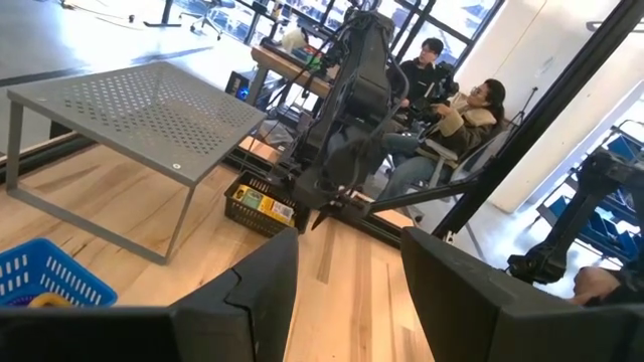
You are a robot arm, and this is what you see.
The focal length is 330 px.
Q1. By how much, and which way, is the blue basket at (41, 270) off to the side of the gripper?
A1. About 31.8 centimetres left.

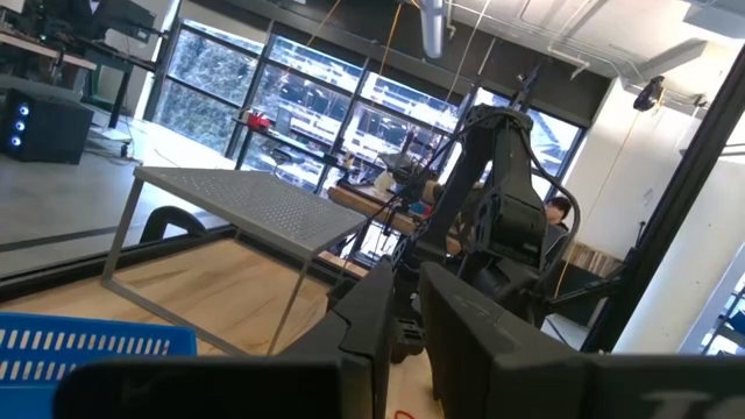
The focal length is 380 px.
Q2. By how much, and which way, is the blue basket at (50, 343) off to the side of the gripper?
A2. About 26.6 centimetres left.

